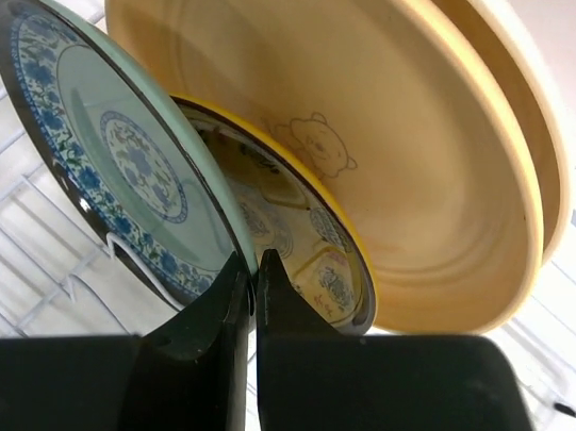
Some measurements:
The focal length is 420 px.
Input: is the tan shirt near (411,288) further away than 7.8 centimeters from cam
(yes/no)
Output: I can't spot any tan shirt.
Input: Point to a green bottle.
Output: This image doesn't seem to have a green bottle in it.
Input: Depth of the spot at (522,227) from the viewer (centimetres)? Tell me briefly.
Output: From where the picture was taken, the spot at (522,227) is about 12.4 centimeters away.
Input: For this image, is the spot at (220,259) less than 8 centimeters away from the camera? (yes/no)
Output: No
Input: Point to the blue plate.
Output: (121,149)
